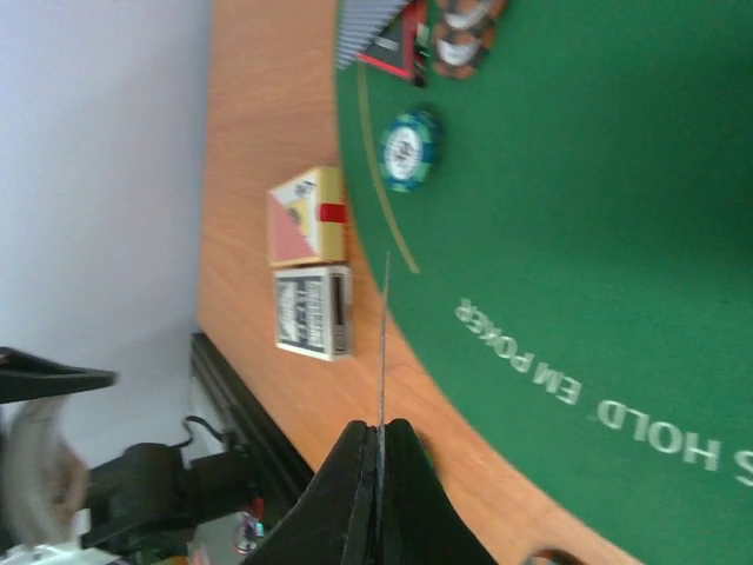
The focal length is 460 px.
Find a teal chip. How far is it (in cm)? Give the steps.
Pixel: (408, 147)
Endpoints: (410, 111), (410, 191)
Size in the image = 191 - 111 = 80 px
True size ~ 4.1 cm
Depth = focal length * true size / size in the image = 460 * 4.1 / 80 = 23.6 cm
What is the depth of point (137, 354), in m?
0.682
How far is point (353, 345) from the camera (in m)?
0.322
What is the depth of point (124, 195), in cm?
61.6
